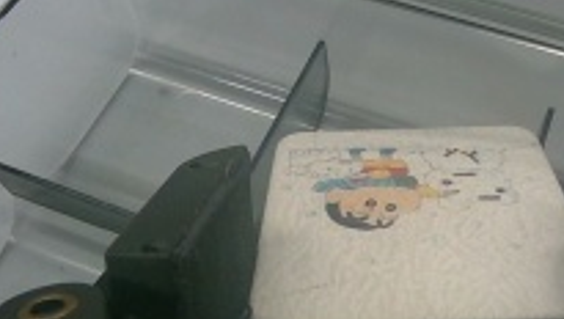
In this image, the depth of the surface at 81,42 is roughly 16.4 centimetres.
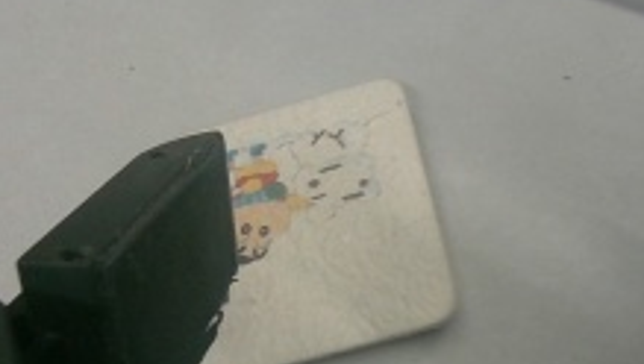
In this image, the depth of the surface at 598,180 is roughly 12.0 centimetres.
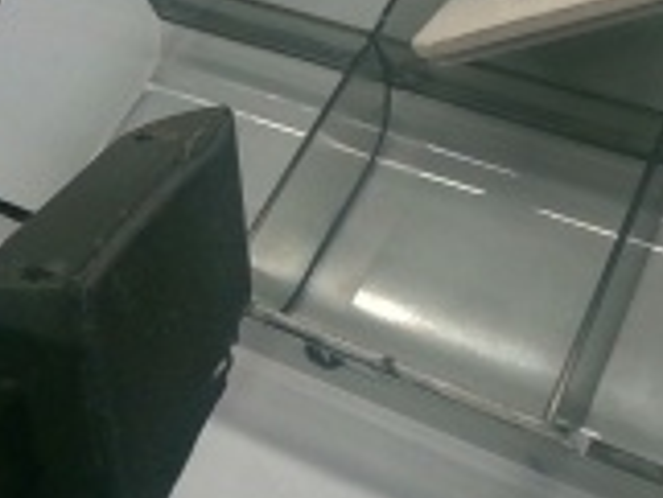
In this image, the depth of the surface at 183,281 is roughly 8.6 centimetres.
